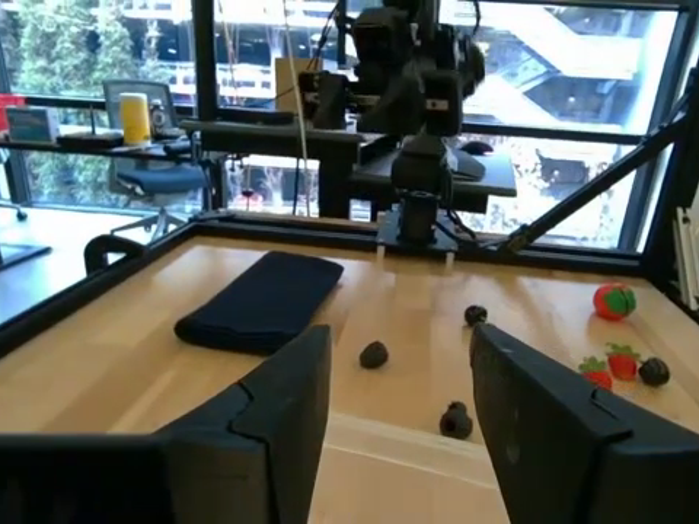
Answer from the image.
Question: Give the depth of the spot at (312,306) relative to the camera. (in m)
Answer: Approx. 0.535 metres

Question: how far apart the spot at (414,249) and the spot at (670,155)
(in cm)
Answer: Approx. 40.4 centimetres

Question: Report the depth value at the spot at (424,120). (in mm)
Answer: Approx. 491 millimetres

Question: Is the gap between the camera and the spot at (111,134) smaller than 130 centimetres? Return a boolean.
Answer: False

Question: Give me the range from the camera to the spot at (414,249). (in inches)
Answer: Approx. 29.6 inches

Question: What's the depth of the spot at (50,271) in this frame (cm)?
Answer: Approx. 234.1 centimetres

